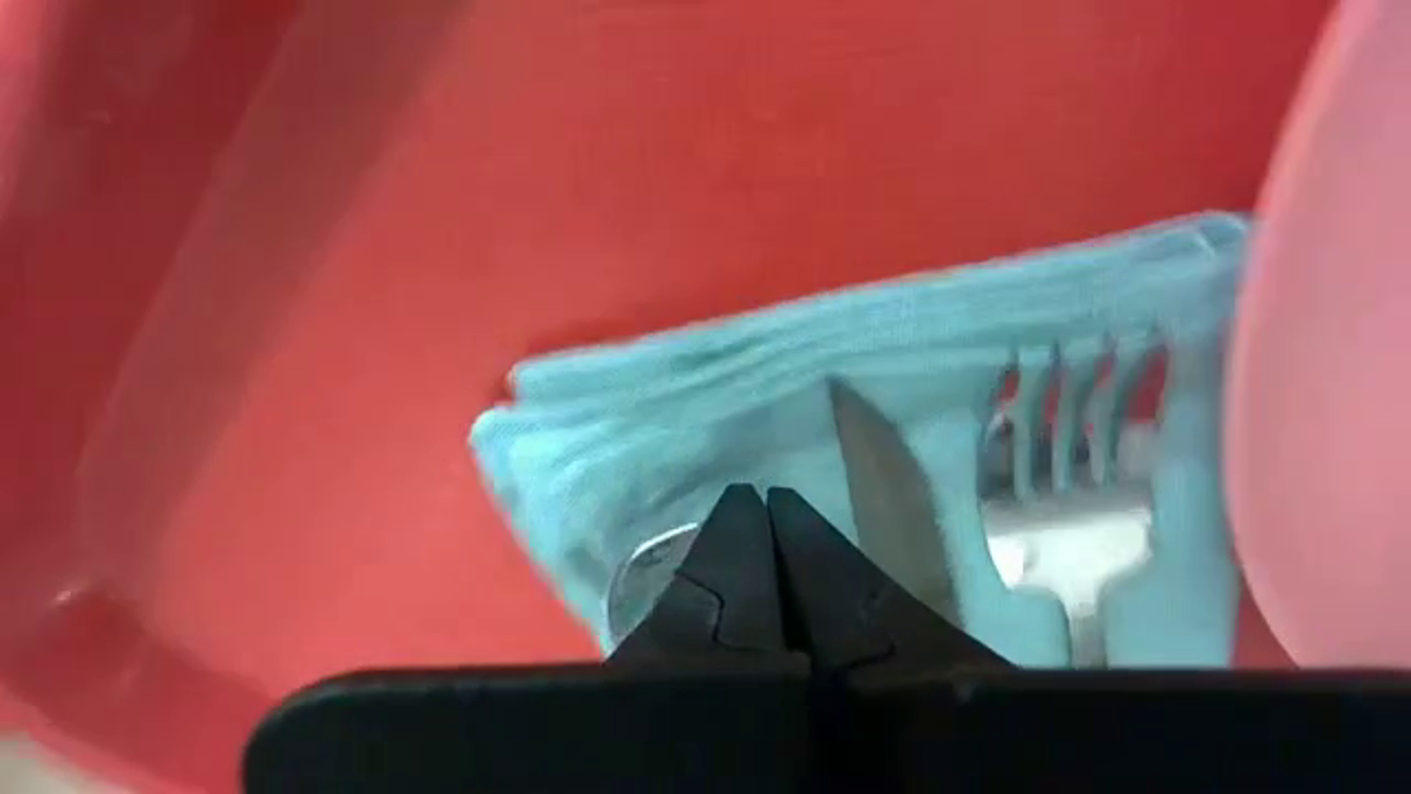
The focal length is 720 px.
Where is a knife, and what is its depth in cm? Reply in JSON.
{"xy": [889, 484], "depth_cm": 11.8}
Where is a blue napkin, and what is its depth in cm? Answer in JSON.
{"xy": [658, 417], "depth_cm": 11.5}
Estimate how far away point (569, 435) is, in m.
0.119
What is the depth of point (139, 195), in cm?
9.6
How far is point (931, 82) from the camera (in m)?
0.100
